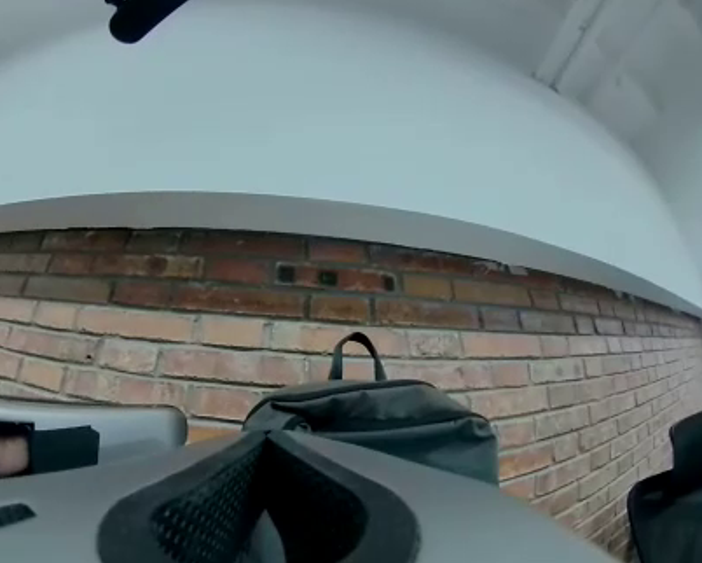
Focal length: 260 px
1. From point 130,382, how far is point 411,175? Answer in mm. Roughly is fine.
584
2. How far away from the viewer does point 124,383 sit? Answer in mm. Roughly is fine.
295
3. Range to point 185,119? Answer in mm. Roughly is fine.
388
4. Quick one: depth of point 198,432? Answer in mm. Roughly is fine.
306
